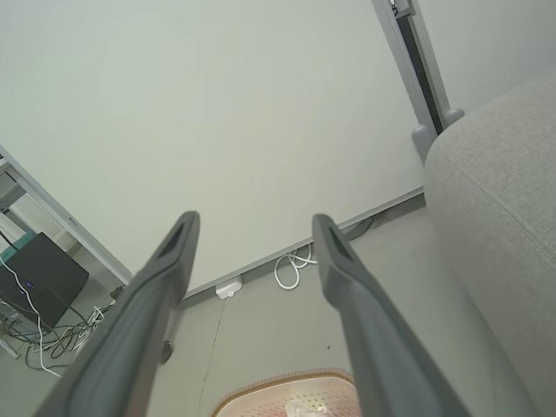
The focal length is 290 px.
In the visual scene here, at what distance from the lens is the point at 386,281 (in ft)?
2.32

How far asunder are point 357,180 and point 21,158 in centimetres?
92.0

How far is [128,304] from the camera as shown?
0.07 metres

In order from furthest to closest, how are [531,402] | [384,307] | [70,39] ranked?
1. [70,39]
2. [531,402]
3. [384,307]

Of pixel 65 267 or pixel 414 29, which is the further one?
pixel 65 267

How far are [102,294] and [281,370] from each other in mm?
1438

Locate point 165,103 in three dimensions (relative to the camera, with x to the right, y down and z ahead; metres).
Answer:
(-0.268, -0.250, 0.655)

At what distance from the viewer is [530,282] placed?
0.811 feet

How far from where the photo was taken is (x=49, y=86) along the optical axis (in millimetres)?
626

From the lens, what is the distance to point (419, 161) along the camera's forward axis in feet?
2.44

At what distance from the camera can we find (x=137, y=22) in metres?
0.57

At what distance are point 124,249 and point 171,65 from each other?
59.0 centimetres

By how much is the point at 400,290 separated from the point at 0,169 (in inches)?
47.06

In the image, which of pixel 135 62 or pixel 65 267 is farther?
pixel 65 267

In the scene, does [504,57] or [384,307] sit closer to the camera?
[384,307]

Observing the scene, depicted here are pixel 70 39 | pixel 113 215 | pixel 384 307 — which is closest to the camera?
pixel 384 307

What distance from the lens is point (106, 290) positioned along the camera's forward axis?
1.65 metres

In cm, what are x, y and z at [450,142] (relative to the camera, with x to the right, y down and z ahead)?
(24.4, -9.4, 41.4)

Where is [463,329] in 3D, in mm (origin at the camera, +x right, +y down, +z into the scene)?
(342, 225, 538)

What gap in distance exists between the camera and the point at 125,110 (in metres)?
0.66

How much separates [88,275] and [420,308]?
7.458 ft

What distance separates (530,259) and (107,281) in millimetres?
2067

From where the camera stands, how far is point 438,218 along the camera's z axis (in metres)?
0.45
